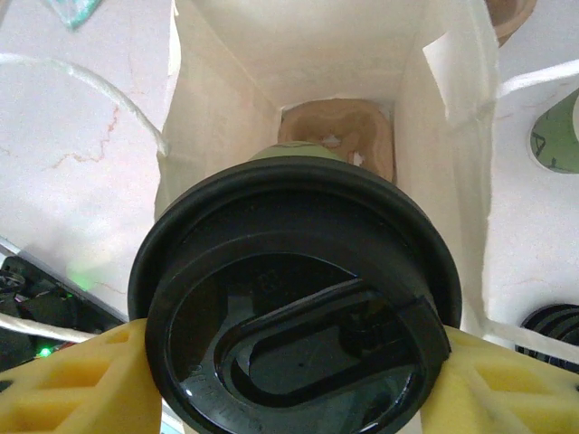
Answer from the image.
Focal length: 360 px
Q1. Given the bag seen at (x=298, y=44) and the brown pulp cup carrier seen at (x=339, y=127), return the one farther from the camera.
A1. The brown pulp cup carrier is farther.

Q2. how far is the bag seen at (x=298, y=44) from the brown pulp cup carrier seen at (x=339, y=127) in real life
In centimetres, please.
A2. Estimated: 15.3 centimeters.

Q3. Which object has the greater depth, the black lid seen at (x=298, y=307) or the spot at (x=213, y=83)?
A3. That would be the spot at (x=213, y=83).

